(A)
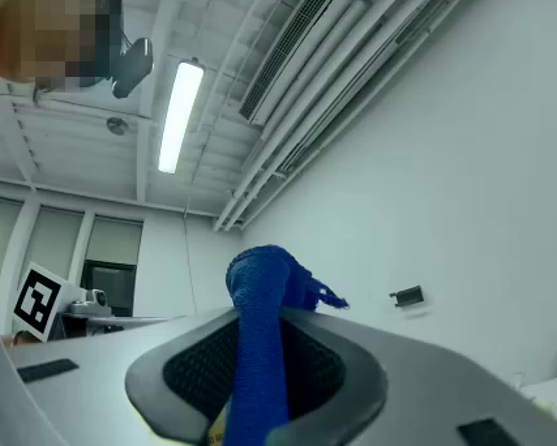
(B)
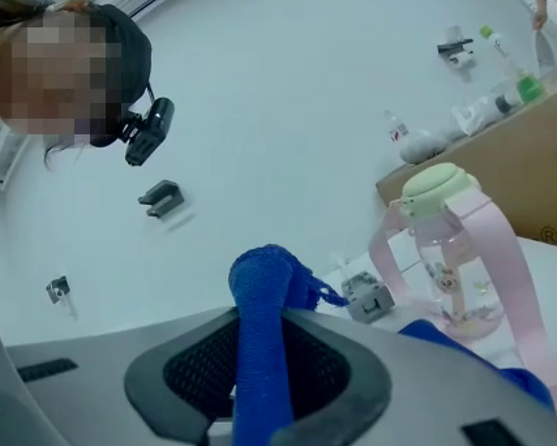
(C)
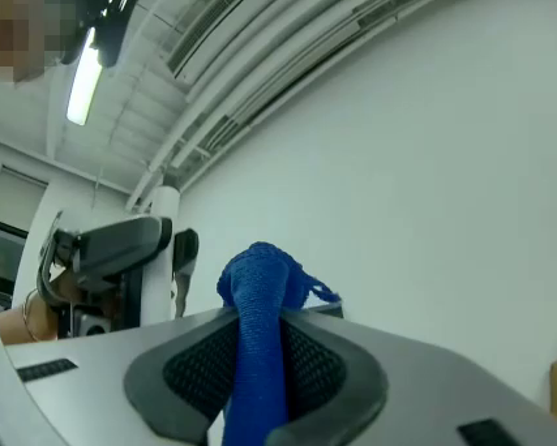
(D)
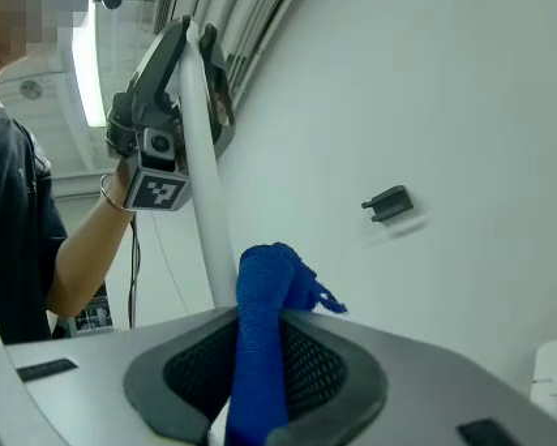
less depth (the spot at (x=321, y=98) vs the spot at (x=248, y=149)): spot at (x=321, y=98)
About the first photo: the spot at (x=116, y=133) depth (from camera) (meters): 1.25
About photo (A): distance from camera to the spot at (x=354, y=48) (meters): 1.11
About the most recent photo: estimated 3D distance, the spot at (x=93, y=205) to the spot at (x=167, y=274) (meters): 1.50
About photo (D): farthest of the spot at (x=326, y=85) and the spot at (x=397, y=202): spot at (x=326, y=85)
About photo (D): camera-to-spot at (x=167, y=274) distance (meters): 2.16
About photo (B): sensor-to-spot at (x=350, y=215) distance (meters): 0.78
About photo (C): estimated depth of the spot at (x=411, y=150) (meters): 0.79
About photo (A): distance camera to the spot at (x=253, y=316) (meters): 0.09
